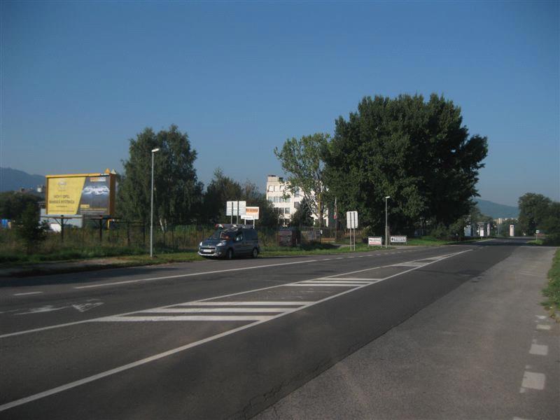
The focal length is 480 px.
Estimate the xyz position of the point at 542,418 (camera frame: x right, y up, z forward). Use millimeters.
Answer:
(2761, -2193, 5016)

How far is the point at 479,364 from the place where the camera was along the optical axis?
6.97 meters

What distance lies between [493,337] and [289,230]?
35.9 m

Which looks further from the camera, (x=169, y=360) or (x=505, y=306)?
(x=505, y=306)

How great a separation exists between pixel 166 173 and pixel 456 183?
3876 cm

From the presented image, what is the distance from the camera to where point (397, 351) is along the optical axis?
300 inches

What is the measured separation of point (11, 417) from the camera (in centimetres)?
475

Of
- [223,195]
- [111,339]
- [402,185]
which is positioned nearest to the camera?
[111,339]

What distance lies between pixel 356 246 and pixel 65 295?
48631 millimetres

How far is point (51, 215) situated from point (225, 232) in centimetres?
1443

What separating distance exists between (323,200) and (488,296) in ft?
203

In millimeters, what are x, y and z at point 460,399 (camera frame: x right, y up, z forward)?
(2086, -2192, 5512)

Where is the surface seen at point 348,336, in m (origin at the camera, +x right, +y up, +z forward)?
(1.22, -2.26, 8.53)

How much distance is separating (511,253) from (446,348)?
3712 centimetres

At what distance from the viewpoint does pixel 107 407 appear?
198 inches

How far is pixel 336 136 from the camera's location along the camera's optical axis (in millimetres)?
62906

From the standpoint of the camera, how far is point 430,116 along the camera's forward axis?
56.3 m

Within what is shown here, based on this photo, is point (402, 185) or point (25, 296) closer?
point (25, 296)

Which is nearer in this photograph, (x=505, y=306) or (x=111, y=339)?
(x=111, y=339)

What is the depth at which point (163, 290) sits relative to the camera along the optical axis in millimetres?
14141

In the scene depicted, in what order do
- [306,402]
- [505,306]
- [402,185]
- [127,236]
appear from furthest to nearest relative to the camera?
[402,185], [127,236], [505,306], [306,402]

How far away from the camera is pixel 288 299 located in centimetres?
1252

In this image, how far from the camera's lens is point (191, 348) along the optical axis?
291 inches
